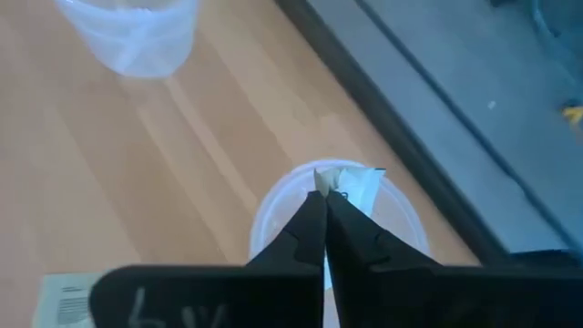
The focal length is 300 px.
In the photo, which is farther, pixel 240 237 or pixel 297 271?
pixel 240 237

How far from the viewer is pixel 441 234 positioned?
0.280 meters

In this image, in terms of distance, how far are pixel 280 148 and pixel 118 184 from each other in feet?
0.434

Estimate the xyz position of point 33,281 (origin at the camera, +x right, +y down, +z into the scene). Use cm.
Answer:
(-16.4, 7.6, 18.7)

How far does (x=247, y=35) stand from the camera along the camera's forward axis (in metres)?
0.308

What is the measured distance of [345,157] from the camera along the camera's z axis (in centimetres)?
28.6

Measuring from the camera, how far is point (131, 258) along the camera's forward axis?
0.206 meters

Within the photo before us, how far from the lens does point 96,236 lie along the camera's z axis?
0.204 meters

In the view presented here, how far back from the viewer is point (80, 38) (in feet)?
0.838

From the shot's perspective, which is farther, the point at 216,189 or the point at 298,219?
the point at 216,189

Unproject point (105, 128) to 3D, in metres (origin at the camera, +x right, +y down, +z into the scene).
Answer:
(-0.148, -0.027, 0.233)

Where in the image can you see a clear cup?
[401,214]

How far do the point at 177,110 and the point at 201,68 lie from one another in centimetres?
5.1

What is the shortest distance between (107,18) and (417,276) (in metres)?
0.219

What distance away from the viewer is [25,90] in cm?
22.7

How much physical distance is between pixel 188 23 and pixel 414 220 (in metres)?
0.211

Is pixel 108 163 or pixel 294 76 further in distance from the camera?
pixel 294 76

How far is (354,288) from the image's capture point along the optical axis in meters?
0.067
